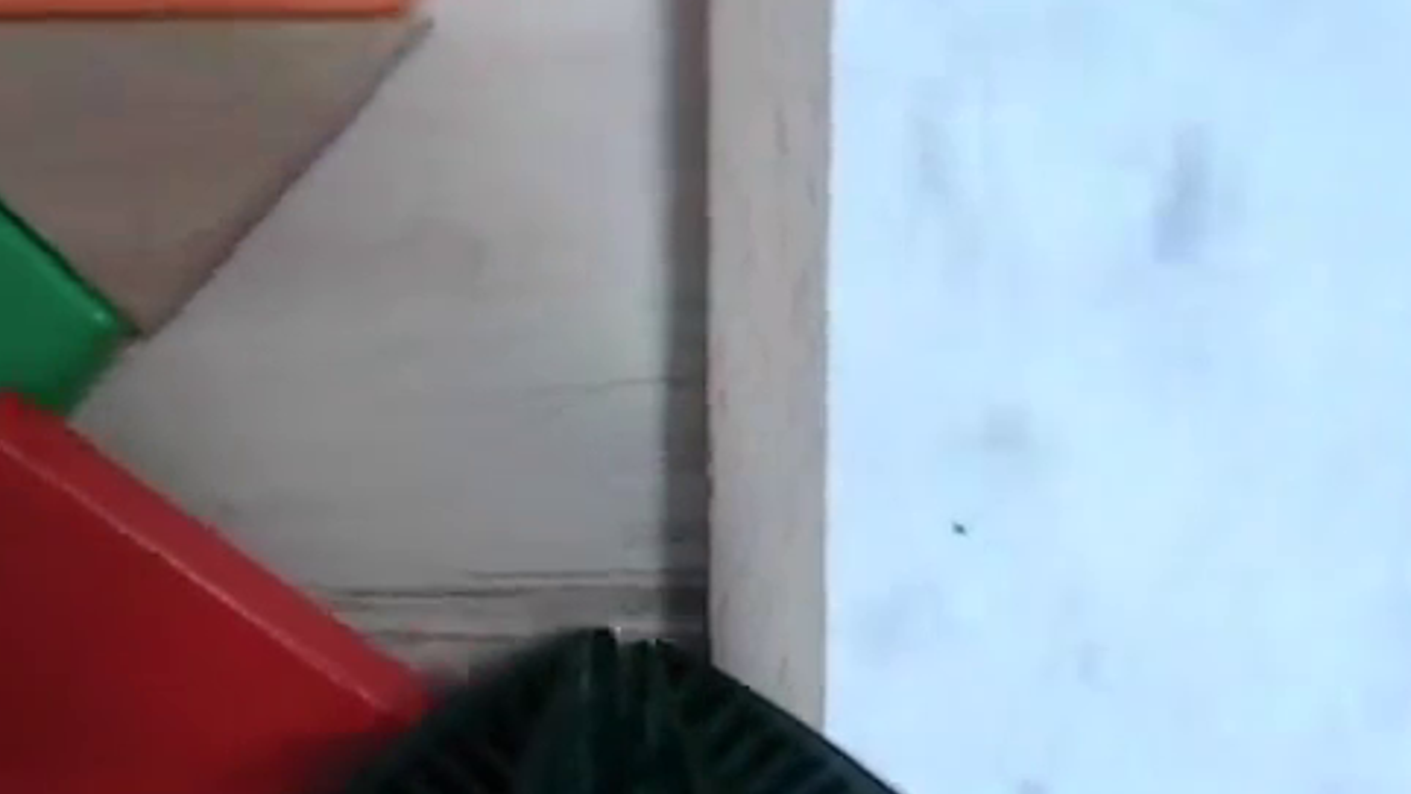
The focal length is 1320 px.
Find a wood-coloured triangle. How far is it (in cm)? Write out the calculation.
Pixel: (133, 130)
Edges: (121, 18), (124, 317)
Apparent size = √((124 − 121)² + (317 − 18)²) = 299 px
Actual size ≈ 2.5 cm
Distance from the camera = focal length × actual size ÷ apparent size = 1320 × 2.5 ÷ 299 = 11.0 cm
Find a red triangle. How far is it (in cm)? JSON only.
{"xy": [16, 707], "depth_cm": 12.5}
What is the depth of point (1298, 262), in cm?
11.8
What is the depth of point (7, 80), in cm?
11.0
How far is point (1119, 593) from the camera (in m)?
0.125
